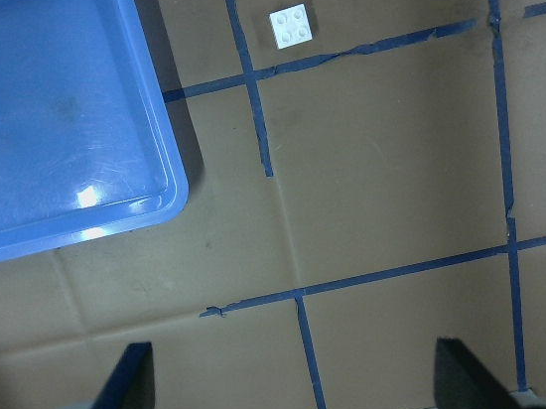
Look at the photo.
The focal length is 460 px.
Lining the jaws up with the tray at 37,94 requires a translation of 8.9 inches to the left and 4.4 inches up.
The forward offset of the tray at 37,94 from the gripper's fingertips along the approach axis is 11.8 inches.
